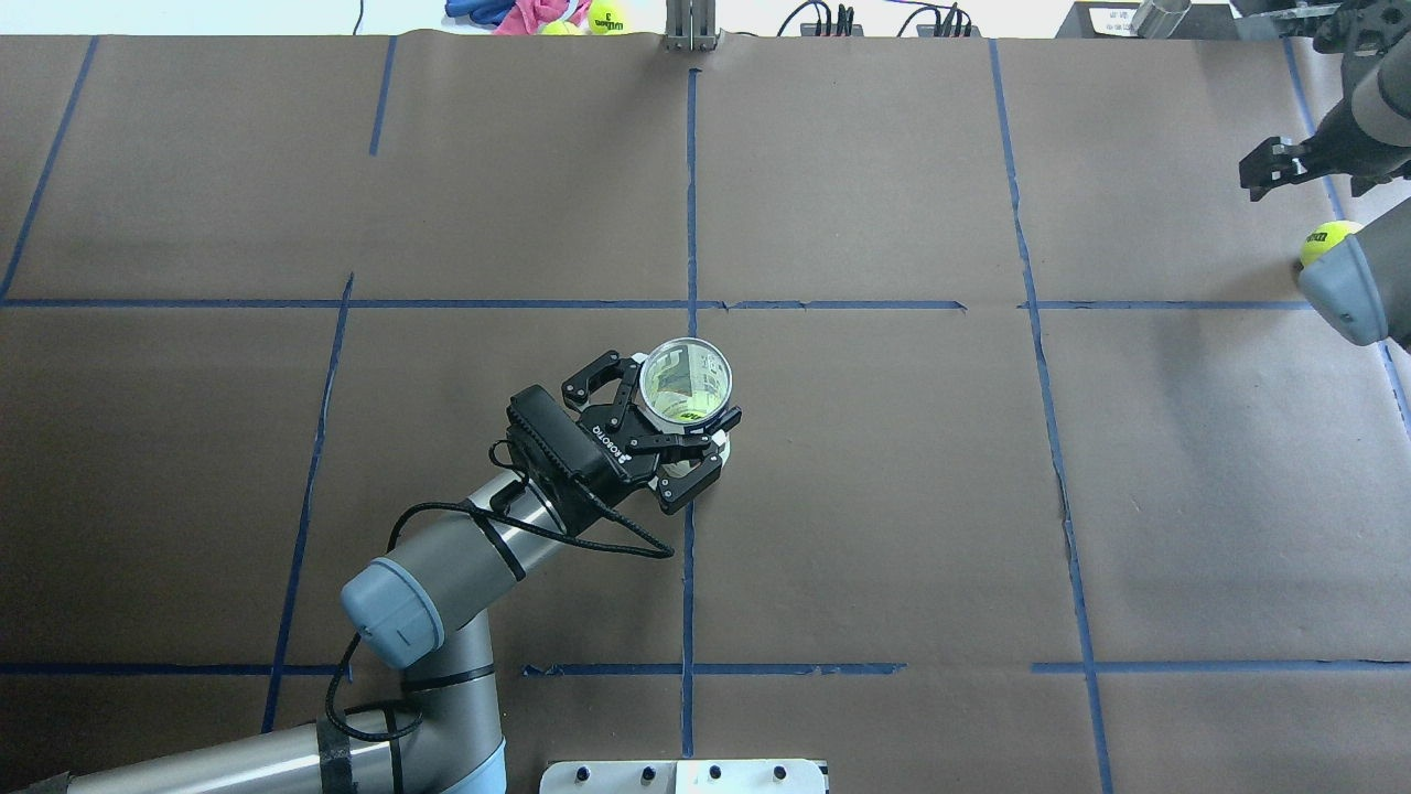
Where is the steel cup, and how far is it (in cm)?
(1153, 19), 107.7 cm
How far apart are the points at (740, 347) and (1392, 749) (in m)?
0.746
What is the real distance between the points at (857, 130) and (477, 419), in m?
0.591
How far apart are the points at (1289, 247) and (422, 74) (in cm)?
110.5
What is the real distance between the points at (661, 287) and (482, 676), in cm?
46.7
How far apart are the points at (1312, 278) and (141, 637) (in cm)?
108.4
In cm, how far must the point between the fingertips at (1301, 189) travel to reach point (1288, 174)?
7.7
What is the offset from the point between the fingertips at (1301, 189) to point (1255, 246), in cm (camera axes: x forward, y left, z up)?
12.8, -4.3, -3.5
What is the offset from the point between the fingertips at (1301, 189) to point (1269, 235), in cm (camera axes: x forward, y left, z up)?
13.5, -6.5, -2.0
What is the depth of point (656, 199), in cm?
94.6
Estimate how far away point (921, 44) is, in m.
1.036
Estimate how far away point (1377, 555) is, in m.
0.803
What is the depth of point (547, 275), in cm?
90.9
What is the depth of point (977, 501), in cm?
82.1
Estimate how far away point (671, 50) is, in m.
1.024
